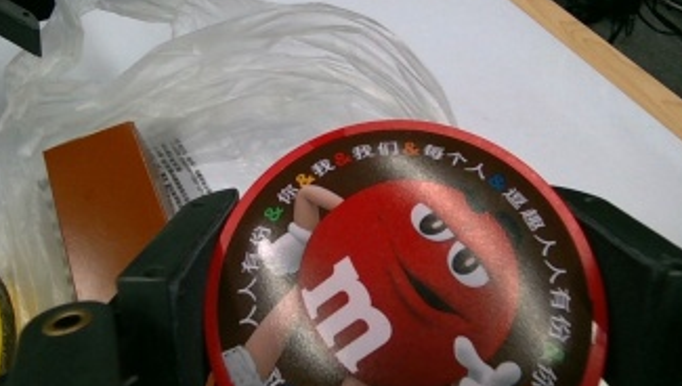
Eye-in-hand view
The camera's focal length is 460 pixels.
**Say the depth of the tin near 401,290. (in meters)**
0.075

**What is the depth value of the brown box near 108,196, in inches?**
9.3

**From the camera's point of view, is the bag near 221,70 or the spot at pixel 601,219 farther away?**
bag near 221,70

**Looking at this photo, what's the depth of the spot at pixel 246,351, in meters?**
0.074

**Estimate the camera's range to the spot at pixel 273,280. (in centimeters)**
7.8

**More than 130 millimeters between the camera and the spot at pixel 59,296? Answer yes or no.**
yes

